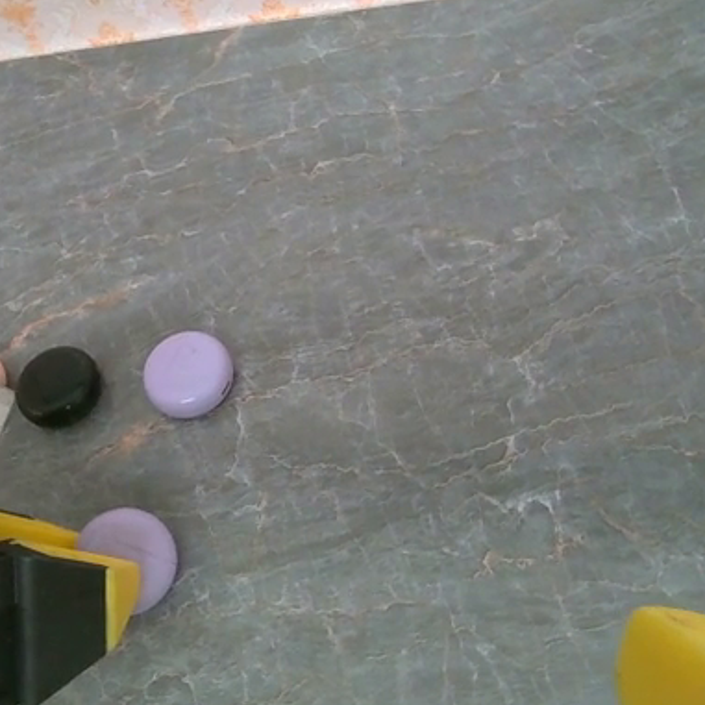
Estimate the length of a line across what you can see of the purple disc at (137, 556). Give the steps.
Real size ≈ 4.9 cm
Edge pixels: (101, 514), (168, 591)
Apparent size = √((168 − 101)² + (591 − 514)²) = 102 px
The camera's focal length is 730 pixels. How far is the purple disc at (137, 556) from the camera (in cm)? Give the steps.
Depth = focal length × real size / apparent size = 730 × 4.9 / 102 = 35.1 cm
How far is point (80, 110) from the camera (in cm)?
55.1
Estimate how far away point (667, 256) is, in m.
0.37
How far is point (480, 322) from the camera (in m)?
0.38
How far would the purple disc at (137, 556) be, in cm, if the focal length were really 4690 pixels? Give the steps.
Depth = focal length × real size / apparent size = 4690 × 4.9 / 102 = 225.3 cm
